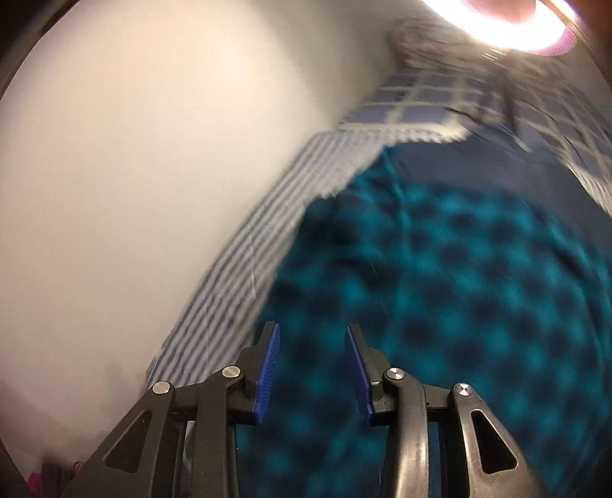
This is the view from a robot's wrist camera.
[request] So how far away from us is pixel (x=217, y=280) in this picture (inches)?
[reply] 15.5 inches.
[request] Next, the distance between pixel (x=122, y=303) and pixel (x=340, y=261). Answer in inches.
[reply] 15.6 inches.
[request] What's the camera depth reading for pixel (x=122, y=303) (inches)?
[reply] 13.4 inches.
[request] Does pixel (x=180, y=248) sit beyond the 40 inches mark from the camera?
[reply] No.
[request] camera to pixel (x=340, y=261) distance pls
Answer in inches.
[reply] 11.8 inches.
[request] Distance of pixel (x=365, y=241) from camera < 30 inches?
[reply] Yes.
